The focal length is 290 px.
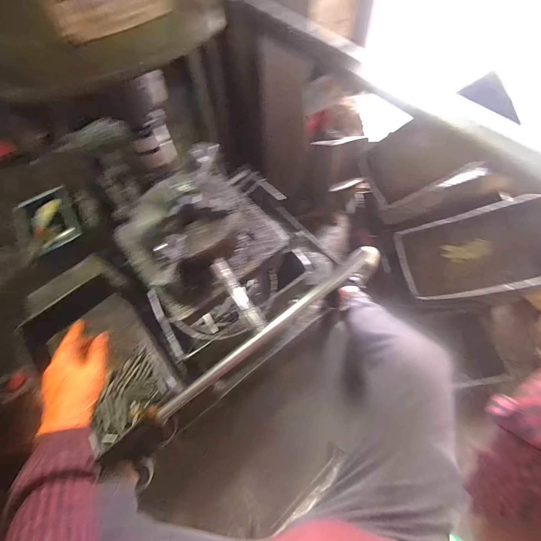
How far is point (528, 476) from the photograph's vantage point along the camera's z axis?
25.6cm

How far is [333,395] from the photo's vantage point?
4.472 feet

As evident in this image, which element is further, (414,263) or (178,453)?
(414,263)

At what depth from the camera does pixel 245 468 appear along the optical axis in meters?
1.241

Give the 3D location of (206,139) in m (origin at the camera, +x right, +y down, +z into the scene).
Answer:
(-0.296, -0.607, 1.343)

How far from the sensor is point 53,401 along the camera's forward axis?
44.5cm

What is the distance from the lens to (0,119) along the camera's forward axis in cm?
33.7

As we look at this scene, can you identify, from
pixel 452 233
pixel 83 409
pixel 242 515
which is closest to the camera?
pixel 83 409

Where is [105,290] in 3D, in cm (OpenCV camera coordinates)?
(-55.7, 6.9, 97.7)

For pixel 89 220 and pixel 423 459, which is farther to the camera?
pixel 89 220

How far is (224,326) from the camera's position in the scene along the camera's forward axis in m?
0.863

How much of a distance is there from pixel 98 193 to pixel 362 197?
1426 mm

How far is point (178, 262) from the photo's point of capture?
47.8 centimetres

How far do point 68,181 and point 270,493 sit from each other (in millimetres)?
1324

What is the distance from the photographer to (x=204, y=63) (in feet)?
3.758

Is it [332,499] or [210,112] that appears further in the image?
[210,112]

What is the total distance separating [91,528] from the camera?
38.1 centimetres

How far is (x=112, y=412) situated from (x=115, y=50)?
0.833 meters

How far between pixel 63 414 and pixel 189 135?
120.5 centimetres

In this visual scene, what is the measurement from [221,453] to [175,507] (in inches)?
9.40

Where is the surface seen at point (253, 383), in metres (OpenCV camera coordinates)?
(-0.079, 0.540, 1.379)

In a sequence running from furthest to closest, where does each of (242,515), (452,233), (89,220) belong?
(452,233) → (242,515) → (89,220)

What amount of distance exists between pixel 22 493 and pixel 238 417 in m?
1.041
